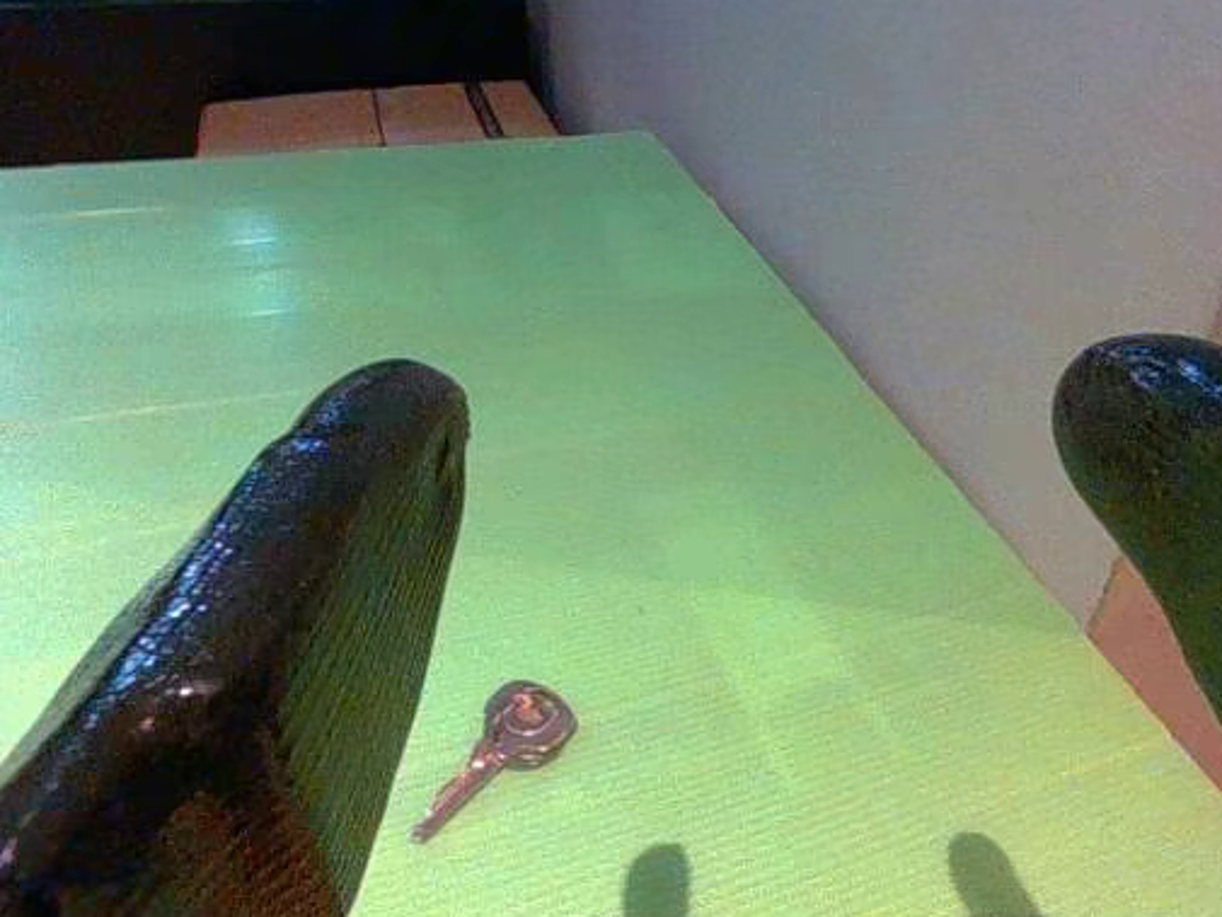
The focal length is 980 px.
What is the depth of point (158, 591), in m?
0.062
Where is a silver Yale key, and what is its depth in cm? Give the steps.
Position in the image: (531, 722)
Edges: (412, 838), (556, 694)
Span in the image = √((556 - 412)² + (838 - 694)²) = 204 px
Physical span ≈ 5.0 cm
Depth = focal length · physical span / span in the image = 980 · 5.0 / 204 = 24.0 cm
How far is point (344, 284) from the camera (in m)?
0.449
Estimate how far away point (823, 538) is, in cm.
33.5
